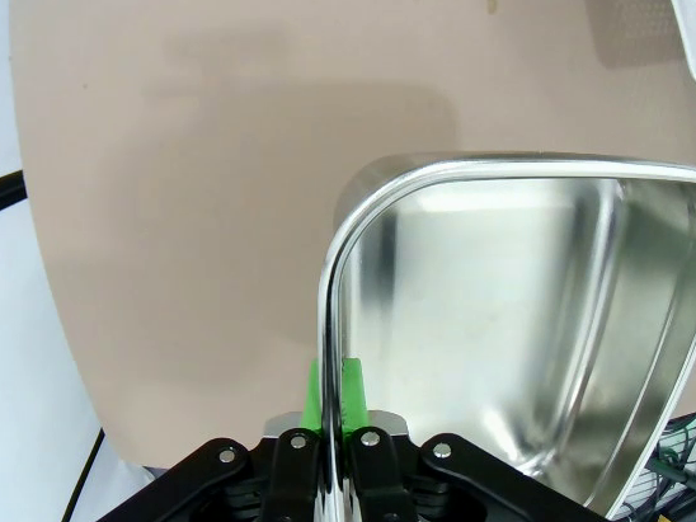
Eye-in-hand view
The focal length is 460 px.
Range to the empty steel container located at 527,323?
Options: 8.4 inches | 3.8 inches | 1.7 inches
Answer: 8.4 inches
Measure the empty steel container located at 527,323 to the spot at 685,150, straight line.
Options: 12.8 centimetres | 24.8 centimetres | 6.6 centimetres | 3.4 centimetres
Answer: 24.8 centimetres
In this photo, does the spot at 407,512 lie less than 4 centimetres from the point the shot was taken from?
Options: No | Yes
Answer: No
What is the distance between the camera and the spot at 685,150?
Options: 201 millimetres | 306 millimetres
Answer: 306 millimetres
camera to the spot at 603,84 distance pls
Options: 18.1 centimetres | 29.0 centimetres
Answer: 29.0 centimetres
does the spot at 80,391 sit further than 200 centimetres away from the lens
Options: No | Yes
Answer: No
